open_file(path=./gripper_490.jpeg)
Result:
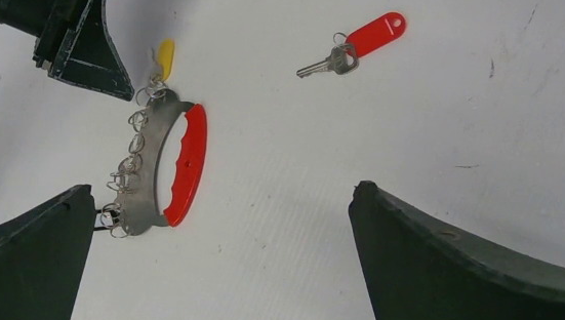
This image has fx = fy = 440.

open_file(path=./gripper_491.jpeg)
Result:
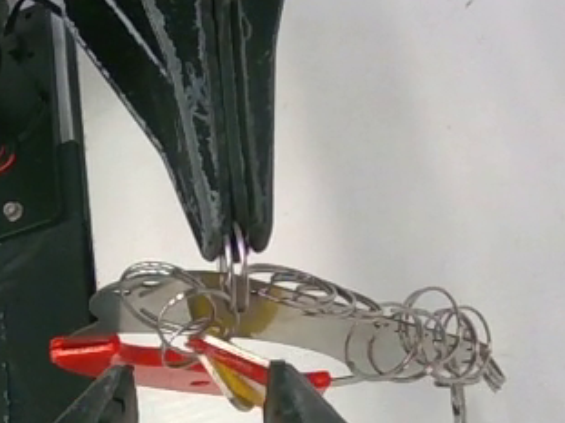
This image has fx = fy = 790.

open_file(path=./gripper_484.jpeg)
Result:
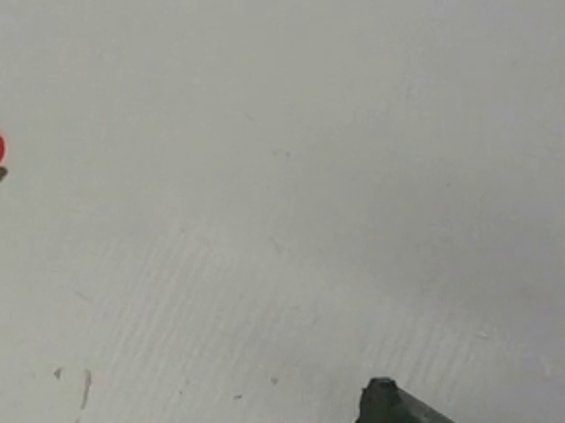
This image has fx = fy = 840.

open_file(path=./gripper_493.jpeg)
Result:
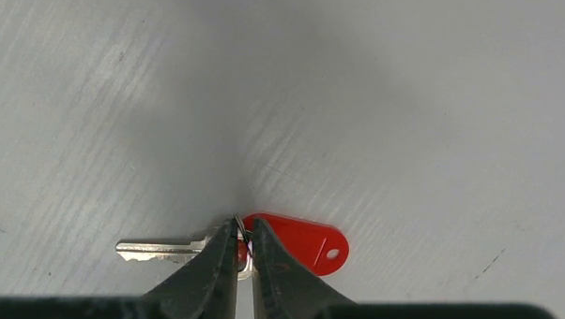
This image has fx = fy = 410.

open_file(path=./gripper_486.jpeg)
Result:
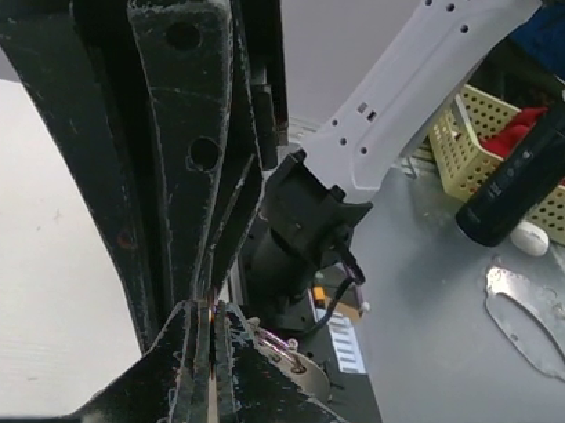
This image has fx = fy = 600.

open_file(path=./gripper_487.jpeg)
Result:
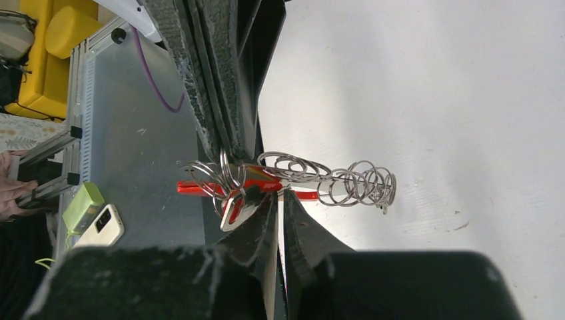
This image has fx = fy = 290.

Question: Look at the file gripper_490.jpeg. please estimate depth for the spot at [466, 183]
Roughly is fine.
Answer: 12 in

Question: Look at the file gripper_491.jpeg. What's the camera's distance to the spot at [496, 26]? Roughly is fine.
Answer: 20 in

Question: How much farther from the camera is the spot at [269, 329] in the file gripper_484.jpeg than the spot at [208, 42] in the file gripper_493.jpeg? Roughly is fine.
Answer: 8 in

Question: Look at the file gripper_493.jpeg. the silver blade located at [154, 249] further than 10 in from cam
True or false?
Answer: false

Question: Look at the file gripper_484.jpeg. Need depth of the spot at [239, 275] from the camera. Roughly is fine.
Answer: 14 in

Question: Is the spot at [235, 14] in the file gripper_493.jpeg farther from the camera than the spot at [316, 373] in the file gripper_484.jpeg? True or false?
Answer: false

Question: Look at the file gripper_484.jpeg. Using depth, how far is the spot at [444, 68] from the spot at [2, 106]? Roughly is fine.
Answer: 8 in

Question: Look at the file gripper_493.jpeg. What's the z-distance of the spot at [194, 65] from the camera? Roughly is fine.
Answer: 5 in

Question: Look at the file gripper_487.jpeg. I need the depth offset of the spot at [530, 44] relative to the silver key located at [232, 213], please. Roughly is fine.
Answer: 8 in

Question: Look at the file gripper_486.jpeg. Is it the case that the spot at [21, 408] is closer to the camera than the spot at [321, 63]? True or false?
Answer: true

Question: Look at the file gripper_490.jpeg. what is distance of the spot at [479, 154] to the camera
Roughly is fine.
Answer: 12 in

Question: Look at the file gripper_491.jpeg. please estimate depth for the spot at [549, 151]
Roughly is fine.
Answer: 18 in

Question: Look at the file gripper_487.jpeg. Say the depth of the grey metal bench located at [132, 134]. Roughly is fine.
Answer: 25 in

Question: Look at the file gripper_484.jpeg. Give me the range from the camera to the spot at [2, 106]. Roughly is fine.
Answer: 16 in

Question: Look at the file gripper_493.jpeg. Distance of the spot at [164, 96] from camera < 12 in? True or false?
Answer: true

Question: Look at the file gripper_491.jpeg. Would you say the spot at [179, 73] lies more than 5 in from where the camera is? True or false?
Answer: true

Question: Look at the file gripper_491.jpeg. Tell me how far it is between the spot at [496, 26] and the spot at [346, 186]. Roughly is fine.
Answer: 5 in

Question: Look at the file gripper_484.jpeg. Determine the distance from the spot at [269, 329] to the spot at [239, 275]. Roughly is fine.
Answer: 1 in

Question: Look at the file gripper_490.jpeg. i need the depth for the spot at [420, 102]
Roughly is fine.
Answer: 13 in

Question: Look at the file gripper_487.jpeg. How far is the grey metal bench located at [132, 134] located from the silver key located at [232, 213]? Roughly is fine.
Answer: 24 in

